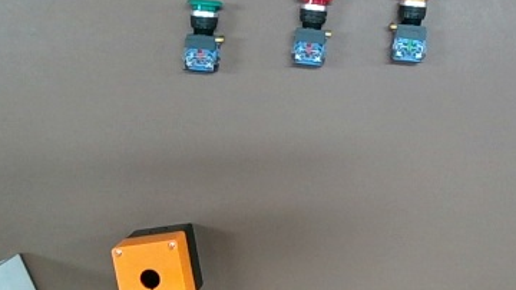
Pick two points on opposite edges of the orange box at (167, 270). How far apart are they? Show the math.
Real size ≈ 8.5 cm
Endpoints: (116, 279), (197, 266)
Size in the image = √((197 - 116)² + (279 - 266)²) = 82 px
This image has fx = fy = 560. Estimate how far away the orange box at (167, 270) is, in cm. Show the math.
Distance from the camera = focal length × real size / size in the image = 560 × 8.5 / 82 = 58.0 cm
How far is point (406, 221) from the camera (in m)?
0.64
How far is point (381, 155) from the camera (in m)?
0.63
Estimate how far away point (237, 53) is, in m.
0.63
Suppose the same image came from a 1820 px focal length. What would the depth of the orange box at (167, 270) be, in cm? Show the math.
Distance from the camera = focal length × real size / size in the image = 1820 × 8.5 / 82 = 188.7 cm
